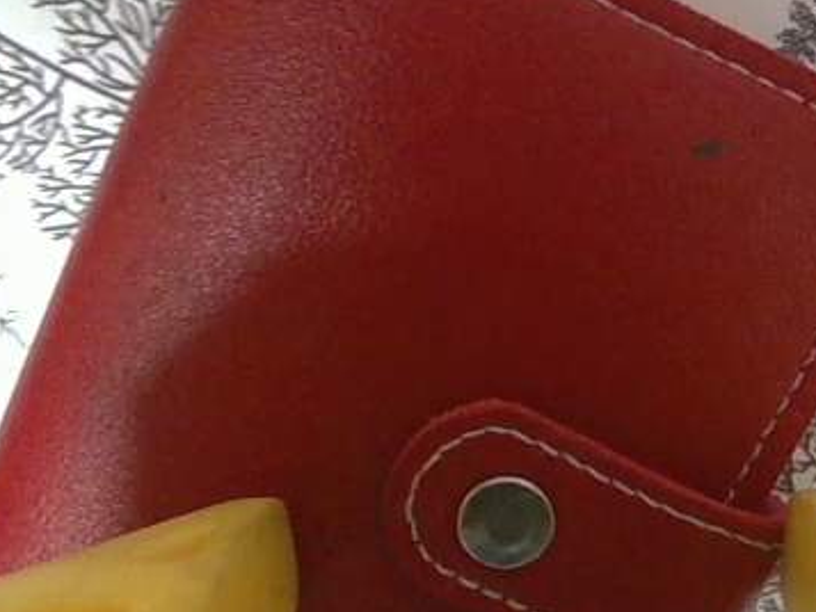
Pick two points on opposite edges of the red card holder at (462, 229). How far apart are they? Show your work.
True size ≈ 7.4 cm
Edge pixels: (97, 193), (770, 491)
Apparent size = √((770 - 97)² + (491 - 193)²) = 736 px
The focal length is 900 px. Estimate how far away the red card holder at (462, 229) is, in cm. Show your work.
Distance = focal length × true size / apparent size = 900 × 7.4 / 736 = 9.0 cm
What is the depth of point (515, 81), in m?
0.083
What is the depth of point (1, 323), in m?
0.108
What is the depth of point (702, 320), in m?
0.088
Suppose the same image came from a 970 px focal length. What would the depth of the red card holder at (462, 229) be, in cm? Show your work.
Distance = focal length × true size / apparent size = 970 × 7.4 / 736 = 9.8 cm
